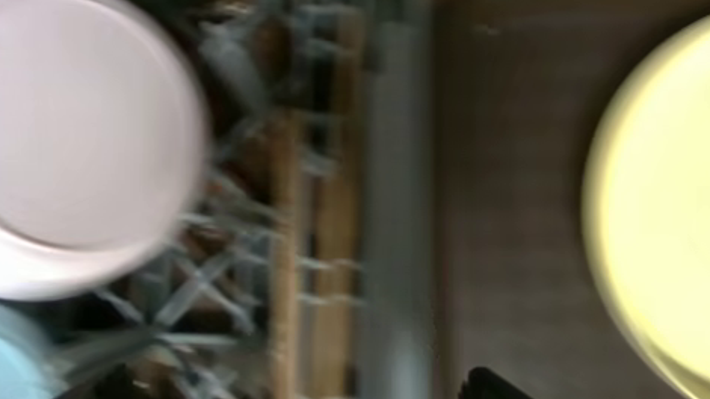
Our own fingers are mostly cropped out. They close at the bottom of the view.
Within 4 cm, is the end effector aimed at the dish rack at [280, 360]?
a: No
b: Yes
a
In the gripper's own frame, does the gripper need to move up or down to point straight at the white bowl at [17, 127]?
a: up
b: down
a
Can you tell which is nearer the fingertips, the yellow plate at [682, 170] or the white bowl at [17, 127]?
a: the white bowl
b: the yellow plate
a
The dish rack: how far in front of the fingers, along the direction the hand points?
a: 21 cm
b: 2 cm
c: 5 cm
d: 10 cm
d
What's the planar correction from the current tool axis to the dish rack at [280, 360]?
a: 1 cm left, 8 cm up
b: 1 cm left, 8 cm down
b
